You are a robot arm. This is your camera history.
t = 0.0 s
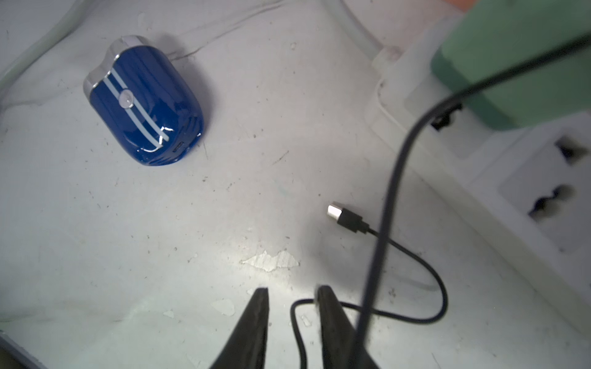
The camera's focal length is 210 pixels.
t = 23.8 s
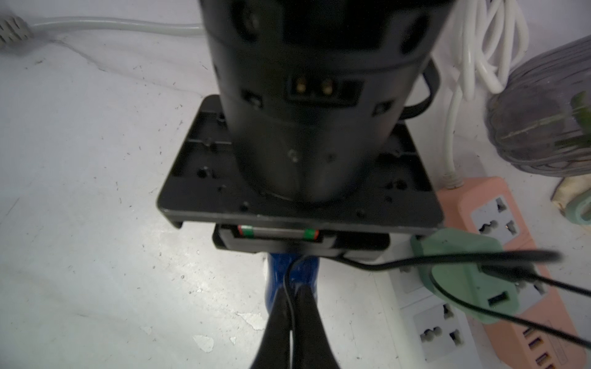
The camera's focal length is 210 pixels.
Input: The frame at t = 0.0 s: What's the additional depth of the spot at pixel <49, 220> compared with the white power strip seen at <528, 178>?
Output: My estimate is 3.8 in.
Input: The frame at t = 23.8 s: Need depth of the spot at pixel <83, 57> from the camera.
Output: 6.9 in from the camera.
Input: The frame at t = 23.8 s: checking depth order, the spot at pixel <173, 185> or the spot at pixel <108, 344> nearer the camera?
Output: Pretty sure it's the spot at pixel <173, 185>.
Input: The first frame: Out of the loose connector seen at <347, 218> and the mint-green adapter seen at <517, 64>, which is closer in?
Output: The mint-green adapter is in front.
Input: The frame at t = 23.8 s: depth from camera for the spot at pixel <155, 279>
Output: Roughly 6.7 in.
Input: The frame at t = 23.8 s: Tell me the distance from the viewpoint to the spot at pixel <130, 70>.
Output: About 7.0 in.
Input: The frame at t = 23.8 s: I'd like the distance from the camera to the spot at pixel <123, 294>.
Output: That's 6.6 in.
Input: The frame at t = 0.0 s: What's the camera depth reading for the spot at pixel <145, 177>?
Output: The depth is 6.3 in.
